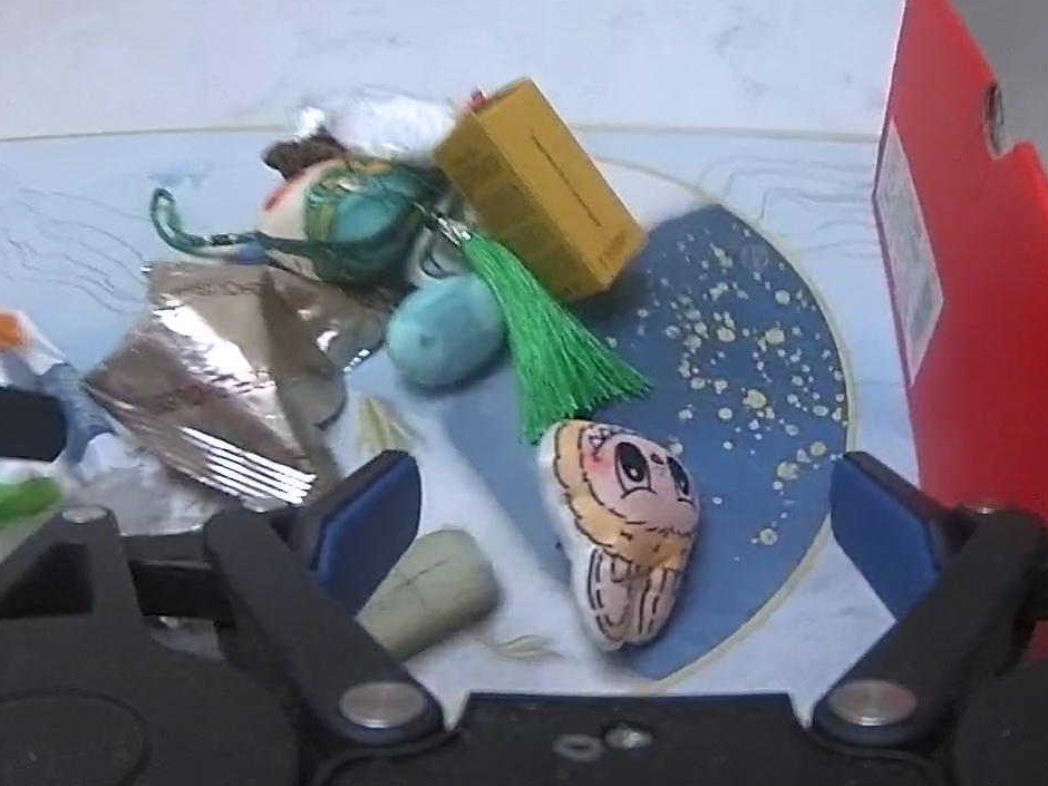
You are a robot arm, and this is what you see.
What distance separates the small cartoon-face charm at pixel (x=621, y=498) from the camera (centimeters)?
19.6 centimeters
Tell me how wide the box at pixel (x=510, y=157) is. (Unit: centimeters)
4.2 centimeters
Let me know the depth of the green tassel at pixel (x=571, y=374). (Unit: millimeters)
263 millimeters
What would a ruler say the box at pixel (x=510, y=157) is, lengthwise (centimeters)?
7.3 centimeters
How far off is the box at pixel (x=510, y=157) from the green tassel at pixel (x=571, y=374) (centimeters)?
7.2 centimeters
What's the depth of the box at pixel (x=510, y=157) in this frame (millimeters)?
262 millimeters
